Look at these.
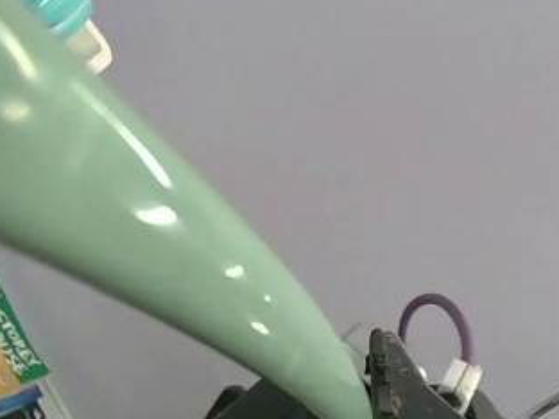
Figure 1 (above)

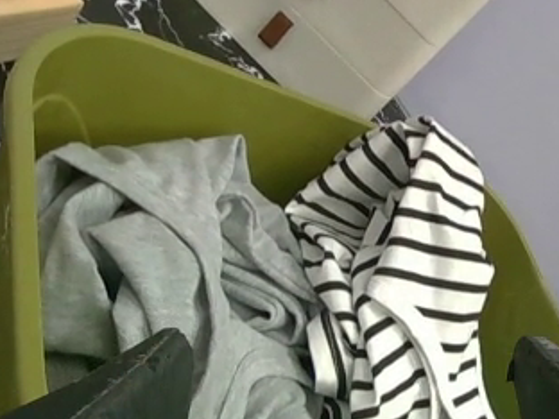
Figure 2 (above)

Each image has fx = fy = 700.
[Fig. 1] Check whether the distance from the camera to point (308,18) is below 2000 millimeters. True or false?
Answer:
True.
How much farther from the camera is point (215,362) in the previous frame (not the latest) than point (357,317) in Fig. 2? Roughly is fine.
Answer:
456 millimeters.
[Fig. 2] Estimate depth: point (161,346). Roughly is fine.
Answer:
132 millimeters.
